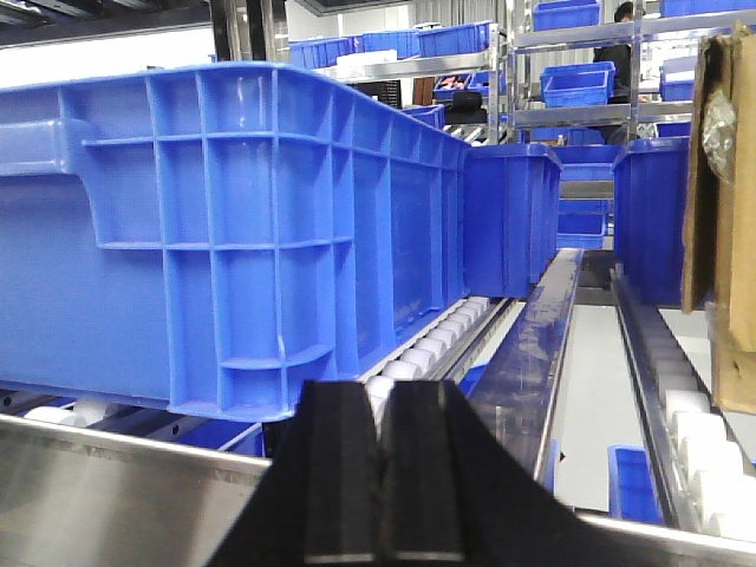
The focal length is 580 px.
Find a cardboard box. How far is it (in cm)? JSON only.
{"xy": [721, 213], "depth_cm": 31.7}
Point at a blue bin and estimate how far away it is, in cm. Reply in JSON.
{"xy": [510, 180], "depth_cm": 63.6}
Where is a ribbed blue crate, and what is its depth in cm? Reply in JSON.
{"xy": [197, 215], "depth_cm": 28.0}
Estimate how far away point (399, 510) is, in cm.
7.6
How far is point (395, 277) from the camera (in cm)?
42.5
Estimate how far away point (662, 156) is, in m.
0.589
